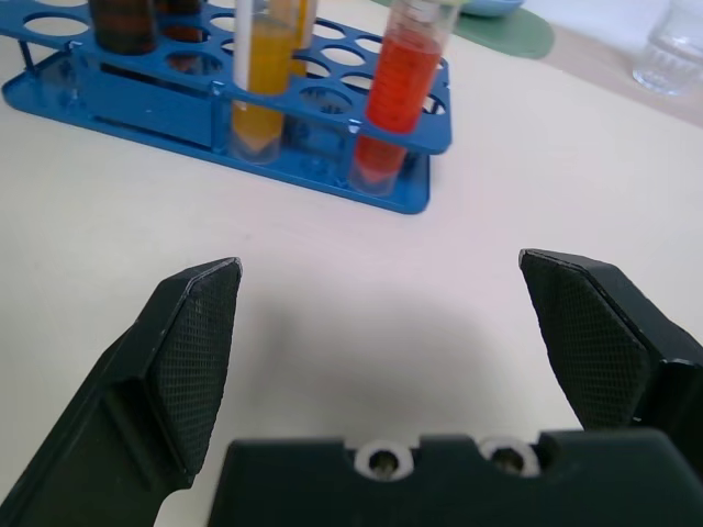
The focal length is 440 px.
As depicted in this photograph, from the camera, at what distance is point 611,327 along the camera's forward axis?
0.069 metres

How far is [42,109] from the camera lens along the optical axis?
22.2cm

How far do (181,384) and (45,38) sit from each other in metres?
0.220

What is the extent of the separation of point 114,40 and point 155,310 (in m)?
0.191

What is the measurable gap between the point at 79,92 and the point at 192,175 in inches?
2.91

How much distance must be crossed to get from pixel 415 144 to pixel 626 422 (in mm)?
169

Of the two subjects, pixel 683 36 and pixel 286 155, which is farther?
pixel 683 36

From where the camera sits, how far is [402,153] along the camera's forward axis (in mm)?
227

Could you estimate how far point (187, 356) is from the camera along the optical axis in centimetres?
7.1

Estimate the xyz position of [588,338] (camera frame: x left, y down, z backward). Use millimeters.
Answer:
(-42, 13, -76)

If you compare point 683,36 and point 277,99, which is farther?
point 683,36

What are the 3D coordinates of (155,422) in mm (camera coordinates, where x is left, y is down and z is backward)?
(28, 23, -63)

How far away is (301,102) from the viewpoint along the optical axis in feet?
0.704

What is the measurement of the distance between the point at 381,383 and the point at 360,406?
0.042ft

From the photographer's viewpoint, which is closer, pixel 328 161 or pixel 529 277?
pixel 529 277

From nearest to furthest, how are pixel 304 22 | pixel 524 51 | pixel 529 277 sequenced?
pixel 529 277 < pixel 304 22 < pixel 524 51

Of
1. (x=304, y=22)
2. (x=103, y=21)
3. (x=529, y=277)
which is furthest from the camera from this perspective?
(x=304, y=22)

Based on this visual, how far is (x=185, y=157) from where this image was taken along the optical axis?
0.229 metres

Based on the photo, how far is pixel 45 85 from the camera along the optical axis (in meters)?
0.233

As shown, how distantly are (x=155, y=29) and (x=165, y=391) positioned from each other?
0.213 meters

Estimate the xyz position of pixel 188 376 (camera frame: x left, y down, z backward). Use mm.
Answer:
(26, 18, -71)

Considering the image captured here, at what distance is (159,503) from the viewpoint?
0.220 ft

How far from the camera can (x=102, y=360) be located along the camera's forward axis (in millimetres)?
63
